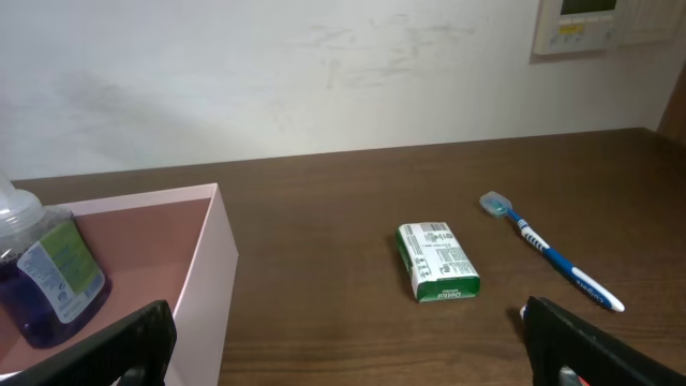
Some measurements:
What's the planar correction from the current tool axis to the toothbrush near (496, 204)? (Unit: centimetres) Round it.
19 cm to the right; 12 cm down.
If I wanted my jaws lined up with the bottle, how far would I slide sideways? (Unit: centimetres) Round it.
24 cm to the left.
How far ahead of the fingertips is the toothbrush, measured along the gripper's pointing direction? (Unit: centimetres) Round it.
Around 31 cm.
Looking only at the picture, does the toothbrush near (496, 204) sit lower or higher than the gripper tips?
Higher.
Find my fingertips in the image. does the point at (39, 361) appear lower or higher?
Lower.
